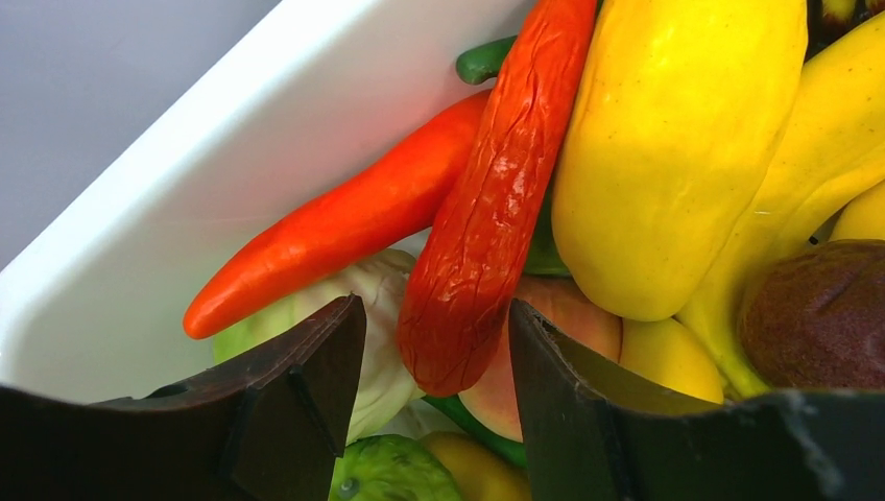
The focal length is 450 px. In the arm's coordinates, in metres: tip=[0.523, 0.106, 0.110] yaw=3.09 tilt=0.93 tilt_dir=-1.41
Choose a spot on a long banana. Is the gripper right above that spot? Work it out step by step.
Long banana: pixel (828, 164)
Going straight down, the gripper lands at: (434, 305)
Gap right in the picture ≈ 0.124 m
Gap up in the picture ≈ 0.046 m
Picture right, in the arm's axes = (cos(yaw), sin(yaw)) = (cos(3.09), sin(3.09)) = (-0.999, 0.052)
Picture up, in the arm's axes = (-sin(yaw), cos(yaw)) = (-0.052, -0.999)
Move = gap right · picture right + gap up · picture up = 0.124 · (-0.999, 0.052) + 0.046 · (-0.052, -0.999) = (-0.126, -0.040) m
New position = tip + move = (0.523, 0.106) + (-0.126, -0.040) = (0.397, 0.066) m
Distance to move = √((-0.126)² + (-0.040)²) = 0.132 m
Lined up (within 0.02 m)? 0.132 ≥ 0.02, so no
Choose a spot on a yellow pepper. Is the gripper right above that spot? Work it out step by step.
Yellow pepper: pixel (489, 480)
Going straight down, the gripper lands at: (434, 305)
Gap right in the picture ≈ 0.006 m
Gap up in the picture ≈ -0.086 m
Picture right, in the arm's axes = (cos(yaw), sin(yaw)) = (cos(3.09), sin(3.09)) = (-0.999, 0.052)
Picture up, in the arm's axes = (-sin(yaw), cos(yaw)) = (-0.052, -0.999)
Move = gap right · picture right + gap up · picture up = 0.006 · (-0.999, 0.052) + (-0.086) · (-0.052, -0.999) = (-0.002, 0.086) m
New position = tip + move = (0.523, 0.106) + (-0.002, 0.086) = (0.521, 0.192) m
Distance to move = √((-0.002)² + 0.086²) = 0.086 m
Lined up (within 0.02 m)? 0.086 ≥ 0.02, so no
